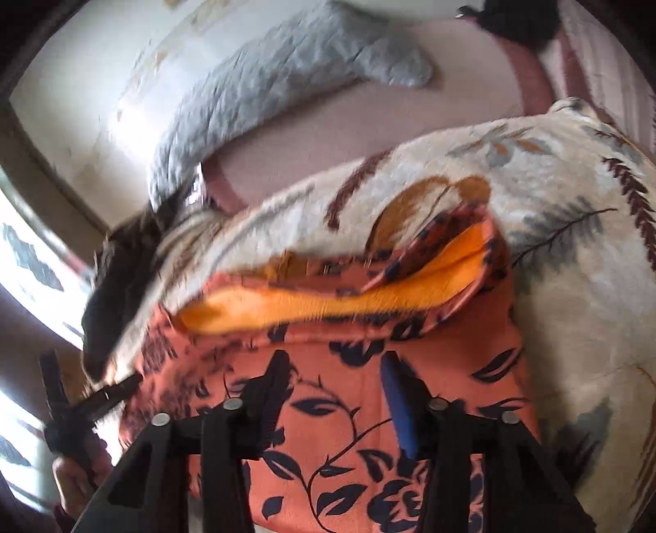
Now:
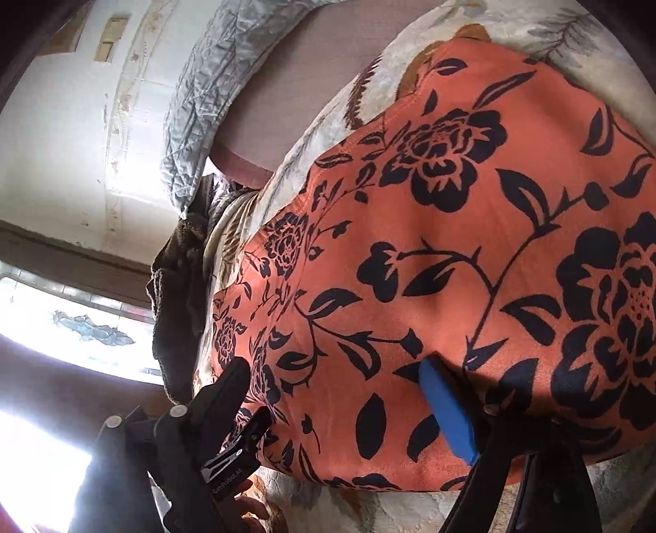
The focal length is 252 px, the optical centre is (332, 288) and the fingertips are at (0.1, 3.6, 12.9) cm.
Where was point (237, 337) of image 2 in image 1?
[167, 359]
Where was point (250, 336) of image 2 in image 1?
[178, 367]
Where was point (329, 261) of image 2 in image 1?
[259, 362]
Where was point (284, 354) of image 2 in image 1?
[204, 406]
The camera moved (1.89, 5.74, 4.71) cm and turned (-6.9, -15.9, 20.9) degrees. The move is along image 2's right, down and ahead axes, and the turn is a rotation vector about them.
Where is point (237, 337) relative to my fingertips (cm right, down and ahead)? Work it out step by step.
Same point in image 1: (167, 359)
Lens distortion: too large to triangulate
Depth: about 28.1 cm
Right of the camera: about -11.3 cm
Down from the camera: about 5.8 cm
Offset = (right, down, depth) - fingertips = (-11.3, 5.8, 28.1) - (0.1, 3.6, 12.9) = (-11.4, 2.2, 15.2) cm
Between the fingers? no
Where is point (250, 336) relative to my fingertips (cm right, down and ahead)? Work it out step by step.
Same point in image 1: (178, 367)
Lens distortion: too large to triangulate
Depth: about 25.2 cm
Right of the camera: about -8.7 cm
Down from the camera: about 5.0 cm
Offset = (right, down, depth) - fingertips = (-8.7, 5.0, 25.2) - (0.1, 3.6, 12.9) = (-8.8, 1.4, 12.3) cm
Between the fingers? no
